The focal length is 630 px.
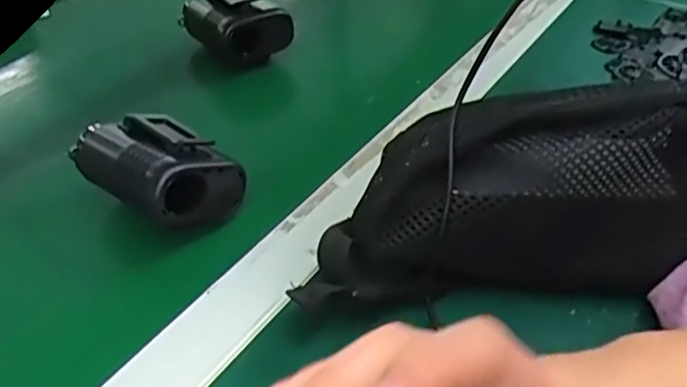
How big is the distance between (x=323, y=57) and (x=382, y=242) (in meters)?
0.891

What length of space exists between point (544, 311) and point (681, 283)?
6.6cm

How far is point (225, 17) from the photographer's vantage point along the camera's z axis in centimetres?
51.8

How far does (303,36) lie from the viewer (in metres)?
1.155

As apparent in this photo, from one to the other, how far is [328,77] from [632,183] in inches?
36.12

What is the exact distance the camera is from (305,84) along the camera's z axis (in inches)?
47.85

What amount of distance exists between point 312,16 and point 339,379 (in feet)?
3.386

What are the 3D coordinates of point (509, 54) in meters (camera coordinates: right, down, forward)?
(0.145, -0.121, 0.555)

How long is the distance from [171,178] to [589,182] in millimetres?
215

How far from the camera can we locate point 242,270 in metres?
0.352

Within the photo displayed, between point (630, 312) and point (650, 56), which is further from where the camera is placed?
point (650, 56)

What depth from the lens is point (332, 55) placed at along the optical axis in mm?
1162

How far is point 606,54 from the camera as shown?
55.3 cm

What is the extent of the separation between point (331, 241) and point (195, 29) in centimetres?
30.2

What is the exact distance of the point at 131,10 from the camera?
1.248 m

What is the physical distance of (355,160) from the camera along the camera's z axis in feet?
1.427

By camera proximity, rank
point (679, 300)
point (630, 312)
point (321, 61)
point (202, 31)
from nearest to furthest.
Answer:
point (679, 300) < point (630, 312) < point (202, 31) < point (321, 61)

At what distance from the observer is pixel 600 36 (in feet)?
1.859

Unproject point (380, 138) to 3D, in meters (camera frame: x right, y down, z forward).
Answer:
(0.026, -0.039, 0.454)

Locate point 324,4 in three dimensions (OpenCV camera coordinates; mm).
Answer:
(-33, -328, 1104)

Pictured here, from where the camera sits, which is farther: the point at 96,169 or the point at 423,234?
the point at 96,169

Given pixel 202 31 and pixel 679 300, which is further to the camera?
pixel 202 31

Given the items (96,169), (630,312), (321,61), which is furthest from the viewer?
(321,61)
